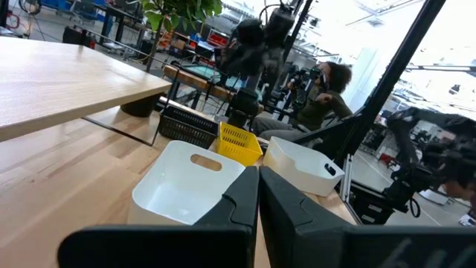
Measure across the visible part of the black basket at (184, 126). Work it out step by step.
Actual span ≈ 14.3 cm
Edge pixels: (161, 118), (216, 137)
Apparent span = √((216 − 161)² + (137 − 118)²) = 58 px
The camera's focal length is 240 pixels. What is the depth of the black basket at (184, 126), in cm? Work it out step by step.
Depth = focal length × actual span / apparent span = 240 × 14.3 / 58 = 59.2 cm
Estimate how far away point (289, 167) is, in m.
0.605
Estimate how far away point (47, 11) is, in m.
4.022
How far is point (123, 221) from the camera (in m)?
0.317
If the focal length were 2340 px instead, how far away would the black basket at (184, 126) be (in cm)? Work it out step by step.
Depth = focal length × actual span / apparent span = 2340 × 14.3 / 58 = 576.9 cm
